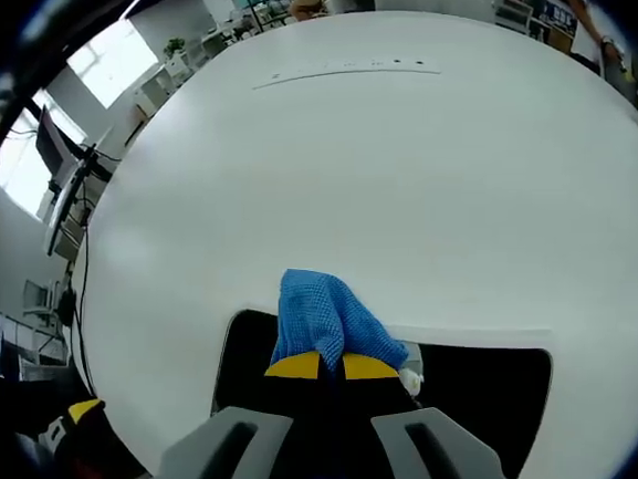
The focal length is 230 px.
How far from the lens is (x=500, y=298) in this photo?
115 mm

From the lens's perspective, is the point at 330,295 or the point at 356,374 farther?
the point at 330,295

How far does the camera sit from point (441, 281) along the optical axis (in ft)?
0.434

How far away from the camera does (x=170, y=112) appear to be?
0.434m

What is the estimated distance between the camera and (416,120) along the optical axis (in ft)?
0.645

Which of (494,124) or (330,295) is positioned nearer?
(330,295)

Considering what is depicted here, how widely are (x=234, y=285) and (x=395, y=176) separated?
152mm

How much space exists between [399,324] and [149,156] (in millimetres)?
477

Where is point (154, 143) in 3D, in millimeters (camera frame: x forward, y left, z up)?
(362, 339, 204)

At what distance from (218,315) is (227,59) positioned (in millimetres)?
746

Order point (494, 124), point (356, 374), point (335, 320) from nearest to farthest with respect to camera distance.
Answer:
point (356, 374) < point (335, 320) < point (494, 124)

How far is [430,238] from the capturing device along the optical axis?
0.146m

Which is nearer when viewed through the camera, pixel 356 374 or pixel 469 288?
pixel 356 374

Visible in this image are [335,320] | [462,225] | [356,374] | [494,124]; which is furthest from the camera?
[494,124]

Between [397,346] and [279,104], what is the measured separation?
297 mm

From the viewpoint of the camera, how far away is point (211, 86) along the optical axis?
0.401m

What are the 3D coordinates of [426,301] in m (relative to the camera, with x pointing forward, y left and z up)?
(0.130, -0.067, -0.038)

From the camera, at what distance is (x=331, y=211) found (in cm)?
17.5

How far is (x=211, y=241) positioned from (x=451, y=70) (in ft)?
1.257

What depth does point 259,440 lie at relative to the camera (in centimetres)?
4.4

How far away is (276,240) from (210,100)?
1.206 ft

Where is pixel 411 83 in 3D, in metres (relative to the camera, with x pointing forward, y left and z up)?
(0.228, -0.116, 0.198)

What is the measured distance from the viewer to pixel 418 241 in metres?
0.147
